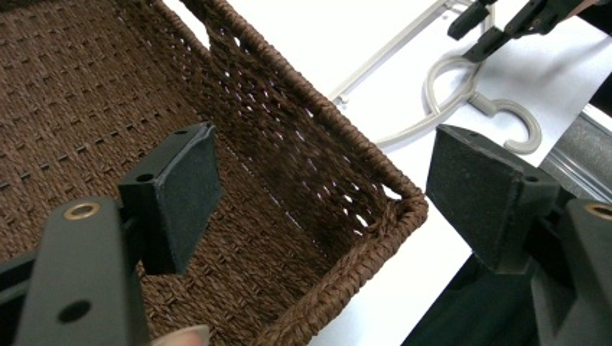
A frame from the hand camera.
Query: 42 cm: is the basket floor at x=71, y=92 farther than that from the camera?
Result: No.
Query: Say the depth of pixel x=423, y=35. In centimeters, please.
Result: I'd estimate 38.5 cm.
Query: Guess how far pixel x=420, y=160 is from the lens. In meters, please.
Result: Roughly 0.287 m from the viewpoint.
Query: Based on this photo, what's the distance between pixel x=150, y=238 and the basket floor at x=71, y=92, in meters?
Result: Straight line: 0.238 m.
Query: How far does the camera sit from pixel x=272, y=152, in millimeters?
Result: Roughly 200 mm from the viewpoint.
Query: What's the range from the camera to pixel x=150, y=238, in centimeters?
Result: It's about 8.0 cm away.
